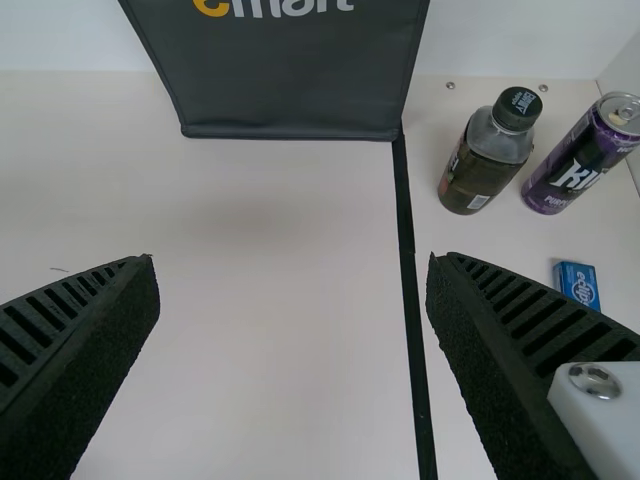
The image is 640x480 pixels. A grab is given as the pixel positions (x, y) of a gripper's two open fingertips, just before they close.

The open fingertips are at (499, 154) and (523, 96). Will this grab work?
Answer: Yes

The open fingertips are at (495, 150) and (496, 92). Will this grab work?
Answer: Yes

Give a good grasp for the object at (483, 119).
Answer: [[464, 112], [548, 143]]

